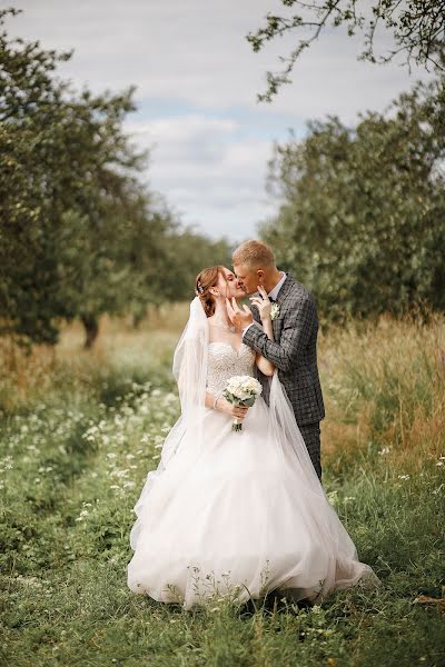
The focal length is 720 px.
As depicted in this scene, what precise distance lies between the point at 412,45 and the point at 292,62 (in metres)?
1.11

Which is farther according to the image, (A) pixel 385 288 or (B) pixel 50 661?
(A) pixel 385 288

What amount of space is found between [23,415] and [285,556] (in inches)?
274

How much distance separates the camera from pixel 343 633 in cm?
452

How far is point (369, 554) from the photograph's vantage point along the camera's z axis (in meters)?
5.75

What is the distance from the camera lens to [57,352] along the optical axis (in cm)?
1517

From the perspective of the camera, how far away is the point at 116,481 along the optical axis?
7566mm

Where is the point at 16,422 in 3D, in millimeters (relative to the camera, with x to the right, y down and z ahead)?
(-2924, 1269, 10172)

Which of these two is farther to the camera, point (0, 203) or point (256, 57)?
point (0, 203)

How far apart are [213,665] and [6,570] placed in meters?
2.80

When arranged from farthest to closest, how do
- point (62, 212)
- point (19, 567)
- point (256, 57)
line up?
point (62, 212) → point (256, 57) → point (19, 567)

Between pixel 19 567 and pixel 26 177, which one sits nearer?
pixel 19 567

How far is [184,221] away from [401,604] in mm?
21609

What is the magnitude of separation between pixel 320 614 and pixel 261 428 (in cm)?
130

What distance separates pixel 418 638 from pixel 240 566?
117cm

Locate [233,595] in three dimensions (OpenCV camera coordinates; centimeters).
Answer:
(7, 170, 467)

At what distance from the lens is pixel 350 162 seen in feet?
42.3

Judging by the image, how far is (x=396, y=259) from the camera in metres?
11.7

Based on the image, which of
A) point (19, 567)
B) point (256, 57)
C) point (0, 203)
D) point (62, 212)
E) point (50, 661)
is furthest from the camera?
point (62, 212)

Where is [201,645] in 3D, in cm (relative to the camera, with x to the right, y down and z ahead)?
(-13, 191, 439)

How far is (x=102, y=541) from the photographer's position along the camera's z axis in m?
6.58

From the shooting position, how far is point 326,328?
463 inches

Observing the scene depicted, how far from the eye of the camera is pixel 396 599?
196 inches
